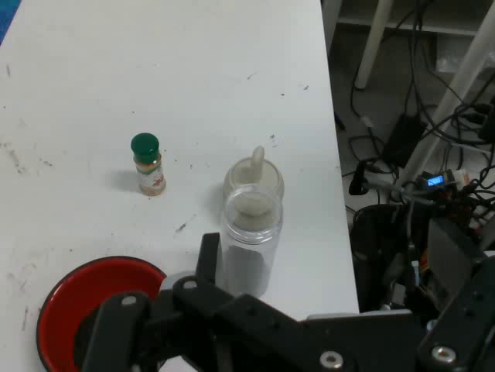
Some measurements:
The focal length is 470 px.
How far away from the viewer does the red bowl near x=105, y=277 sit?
The red bowl near x=105, y=277 is at a depth of 0.567 m.
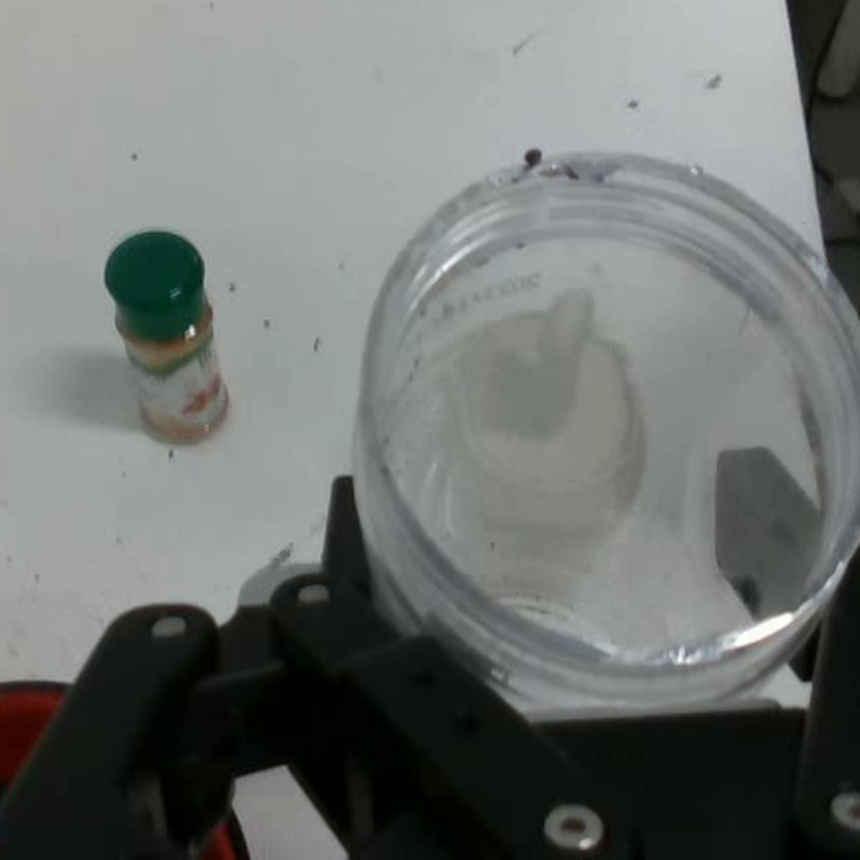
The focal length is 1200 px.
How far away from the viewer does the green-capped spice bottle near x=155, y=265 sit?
The green-capped spice bottle near x=155, y=265 is at a depth of 0.436 m.
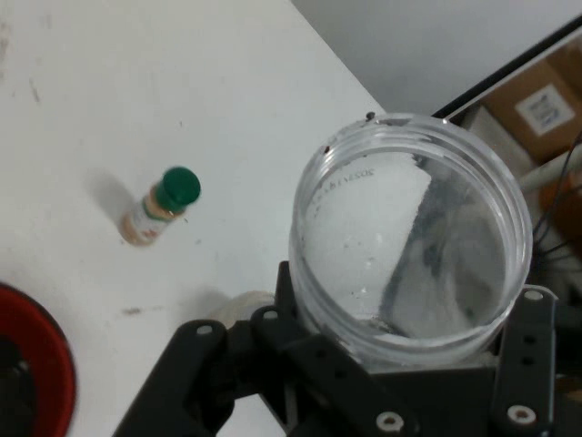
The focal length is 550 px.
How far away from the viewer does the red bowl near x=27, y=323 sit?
The red bowl near x=27, y=323 is at a depth of 0.406 m.
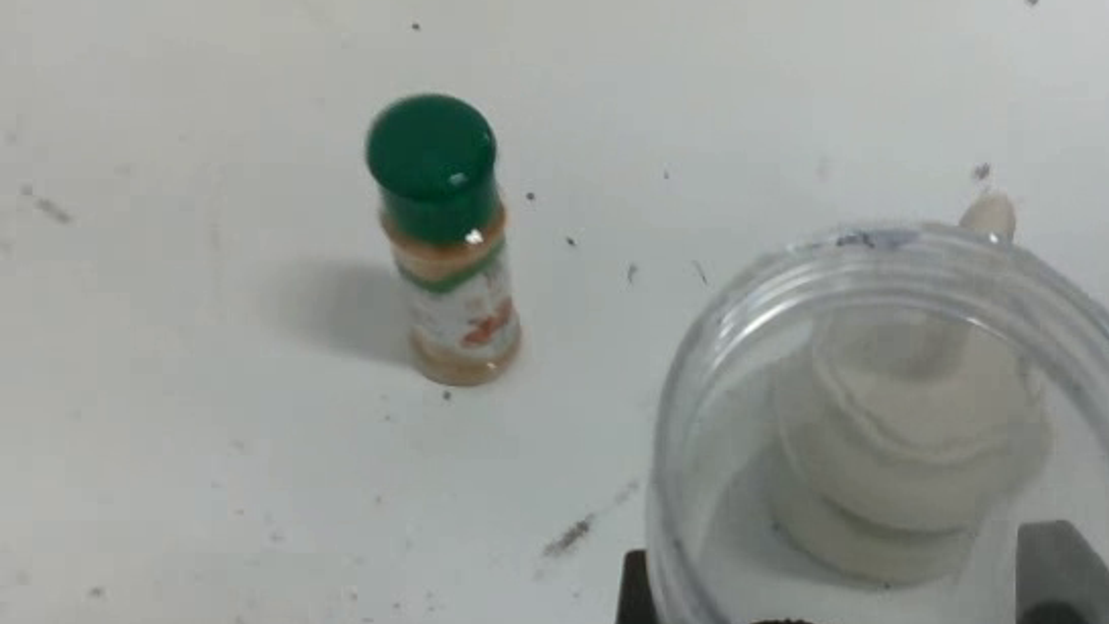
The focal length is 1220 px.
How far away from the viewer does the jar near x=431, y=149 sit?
The jar near x=431, y=149 is at a depth of 0.340 m.
